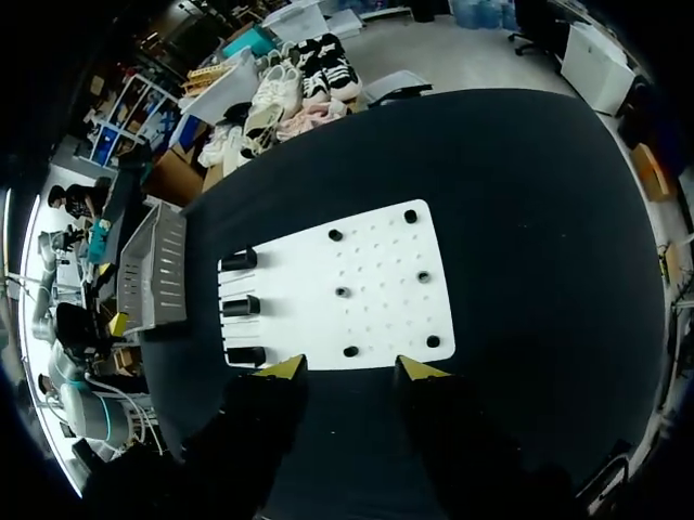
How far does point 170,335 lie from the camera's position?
0.363 m

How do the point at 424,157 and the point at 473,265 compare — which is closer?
the point at 473,265

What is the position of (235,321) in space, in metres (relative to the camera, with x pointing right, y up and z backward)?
(-0.160, -0.068, -0.281)

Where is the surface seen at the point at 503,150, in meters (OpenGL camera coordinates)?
(0.179, 0.145, -0.198)

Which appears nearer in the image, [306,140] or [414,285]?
[414,285]

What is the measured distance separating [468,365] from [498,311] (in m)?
0.060

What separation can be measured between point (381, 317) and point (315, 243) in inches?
4.32

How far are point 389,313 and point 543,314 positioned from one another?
0.535 feet

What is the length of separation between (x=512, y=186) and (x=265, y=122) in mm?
735

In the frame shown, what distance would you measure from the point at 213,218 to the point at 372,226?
29.7cm

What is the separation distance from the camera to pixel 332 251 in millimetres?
244

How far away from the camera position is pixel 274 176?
0.305 m

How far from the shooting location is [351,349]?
0.706ft

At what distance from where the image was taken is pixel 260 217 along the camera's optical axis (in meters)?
0.301

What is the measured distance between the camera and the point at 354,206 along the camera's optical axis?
0.827 feet

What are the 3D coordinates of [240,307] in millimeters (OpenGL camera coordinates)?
(-133, -42, -247)

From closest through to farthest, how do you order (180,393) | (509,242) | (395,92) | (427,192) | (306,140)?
(509,242), (427,192), (306,140), (180,393), (395,92)

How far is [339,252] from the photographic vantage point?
0.241 m

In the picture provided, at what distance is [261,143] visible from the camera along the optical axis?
60.1 centimetres

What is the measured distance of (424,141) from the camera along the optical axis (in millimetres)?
234

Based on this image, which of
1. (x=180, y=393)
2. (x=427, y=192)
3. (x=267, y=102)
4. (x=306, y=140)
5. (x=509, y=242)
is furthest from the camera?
(x=267, y=102)

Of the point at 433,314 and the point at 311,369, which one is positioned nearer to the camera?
the point at 433,314

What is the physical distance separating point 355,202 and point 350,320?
13.1 cm
